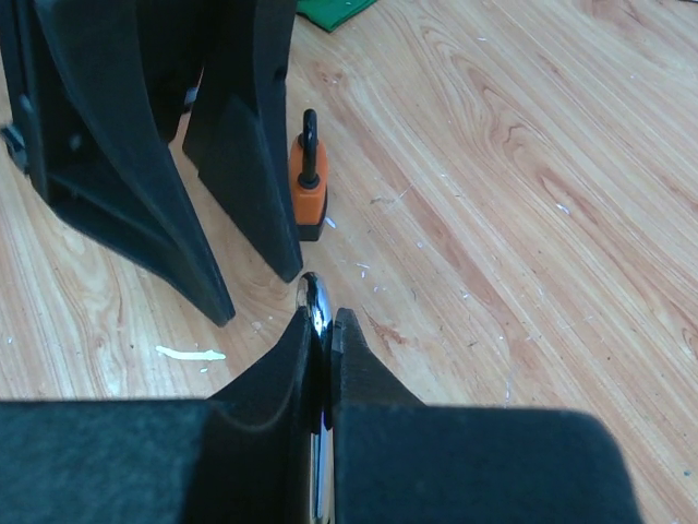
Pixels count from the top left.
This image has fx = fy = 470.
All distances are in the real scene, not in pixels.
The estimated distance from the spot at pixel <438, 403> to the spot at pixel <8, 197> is 0.26 m.
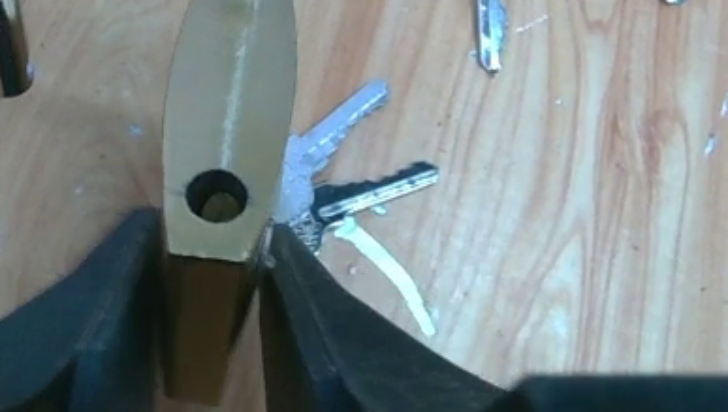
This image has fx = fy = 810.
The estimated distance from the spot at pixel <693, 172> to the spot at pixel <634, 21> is 0.04 m.
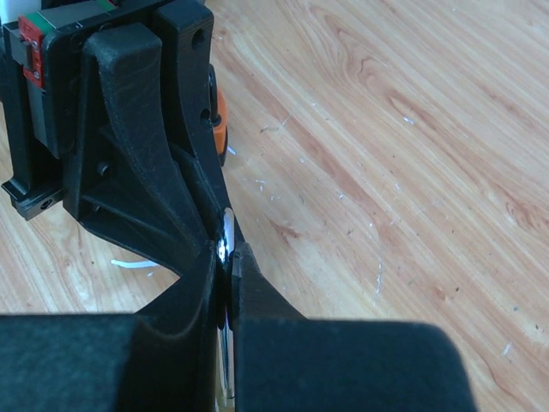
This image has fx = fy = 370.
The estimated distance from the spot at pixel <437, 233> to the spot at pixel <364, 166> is 0.07 m.
